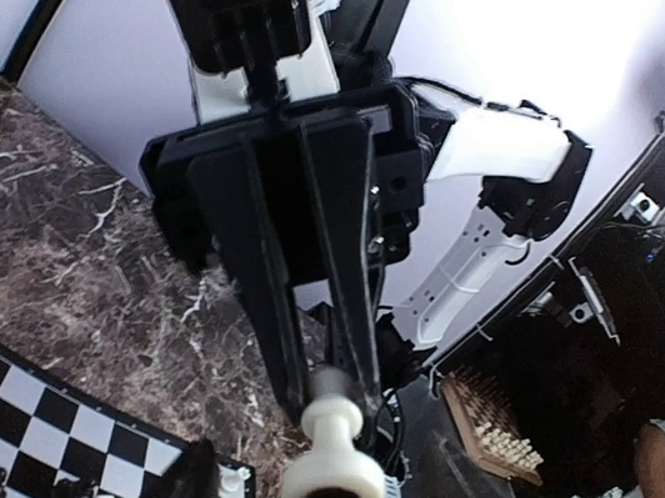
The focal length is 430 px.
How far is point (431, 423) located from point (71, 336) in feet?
2.002

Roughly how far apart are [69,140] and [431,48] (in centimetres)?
58.6

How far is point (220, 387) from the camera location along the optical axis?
0.444m

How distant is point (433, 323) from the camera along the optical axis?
1.670 feet

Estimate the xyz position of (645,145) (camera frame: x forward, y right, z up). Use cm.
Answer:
(67.7, 62.2, 19.6)

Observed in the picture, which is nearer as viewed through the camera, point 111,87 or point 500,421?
point 111,87

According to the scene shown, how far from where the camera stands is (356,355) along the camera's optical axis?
0.095m

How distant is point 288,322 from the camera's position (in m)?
0.099

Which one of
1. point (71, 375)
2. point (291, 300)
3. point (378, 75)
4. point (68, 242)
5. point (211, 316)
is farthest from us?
point (211, 316)

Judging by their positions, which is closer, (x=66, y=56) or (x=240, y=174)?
(x=240, y=174)

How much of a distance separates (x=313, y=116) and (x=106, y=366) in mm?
332

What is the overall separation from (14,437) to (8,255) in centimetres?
20.1

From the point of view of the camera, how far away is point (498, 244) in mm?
444

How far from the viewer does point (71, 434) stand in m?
0.259

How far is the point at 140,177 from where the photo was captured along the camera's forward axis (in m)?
0.672

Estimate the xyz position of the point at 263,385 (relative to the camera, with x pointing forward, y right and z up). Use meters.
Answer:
(0.497, -0.082, -0.165)

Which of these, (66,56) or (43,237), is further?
(66,56)

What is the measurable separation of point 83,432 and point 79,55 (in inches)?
24.45

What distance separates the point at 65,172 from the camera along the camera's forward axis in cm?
50.0

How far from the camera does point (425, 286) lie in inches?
20.55

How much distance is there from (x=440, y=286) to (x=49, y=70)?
73.0 centimetres

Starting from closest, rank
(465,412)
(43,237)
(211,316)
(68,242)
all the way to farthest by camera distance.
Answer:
1. (43,237)
2. (68,242)
3. (211,316)
4. (465,412)

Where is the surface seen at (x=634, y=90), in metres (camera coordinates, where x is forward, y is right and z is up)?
(0.633, 0.574, 0.290)
